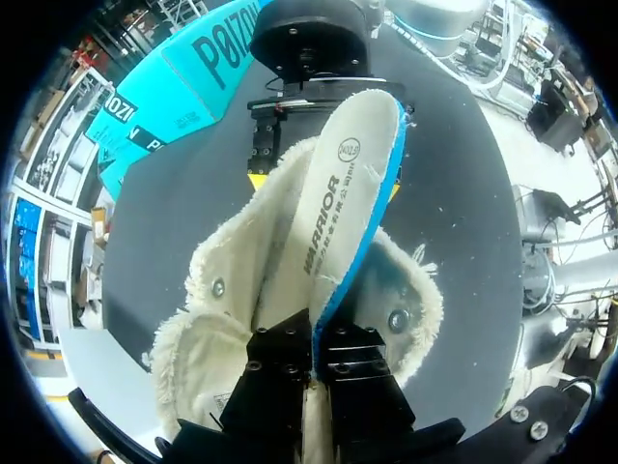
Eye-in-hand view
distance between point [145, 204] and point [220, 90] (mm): 215
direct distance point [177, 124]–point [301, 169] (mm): 253
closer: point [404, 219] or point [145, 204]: point [404, 219]
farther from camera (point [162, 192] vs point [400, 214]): point [162, 192]
